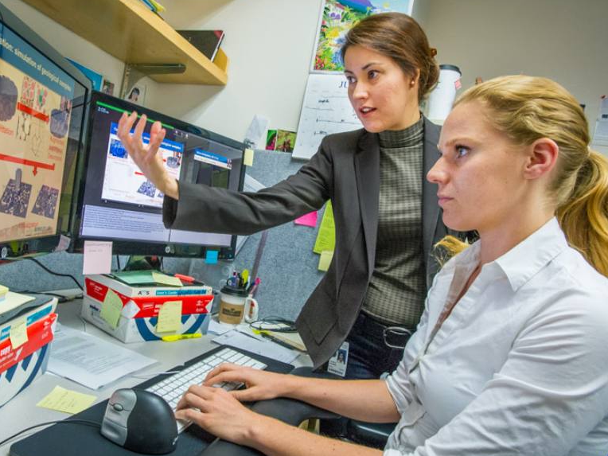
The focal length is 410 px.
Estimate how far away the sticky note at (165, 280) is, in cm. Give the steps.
Edge pixels: (152, 276), (182, 284)
True span: about 7.6 cm
Apparent span = sqrt((182 - 152)^2 + (284 - 276)^2) = 31 px
Depth = focal length * true span / apparent span = 410 * 7.6 / 31 = 100.5 cm
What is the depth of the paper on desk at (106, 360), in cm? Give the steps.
Edge pixels: (56, 325), (154, 363)
True span: about 19.3 cm
Apparent span = sqrt((154 - 56)^2 + (363 - 325)^2) = 105 px
Depth = focal length * true span / apparent span = 410 * 19.3 / 105 = 75.4 cm
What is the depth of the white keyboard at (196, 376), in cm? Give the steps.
Edge pixels: (145, 389), (266, 365)
True span: about 21.6 cm
Apparent span = sqrt((266 - 145)^2 + (389 - 365)^2) = 123 px
Depth = focal length * true span / apparent span = 410 * 21.6 / 123 = 72.0 cm
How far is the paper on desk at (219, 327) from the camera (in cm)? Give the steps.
Edge pixels: (209, 321), (233, 329)
True span: about 6.9 cm
Apparent span = sqrt((233 - 209)^2 + (329 - 321)^2) = 25 px
Depth = focal length * true span / apparent span = 410 * 6.9 / 25 = 113.2 cm
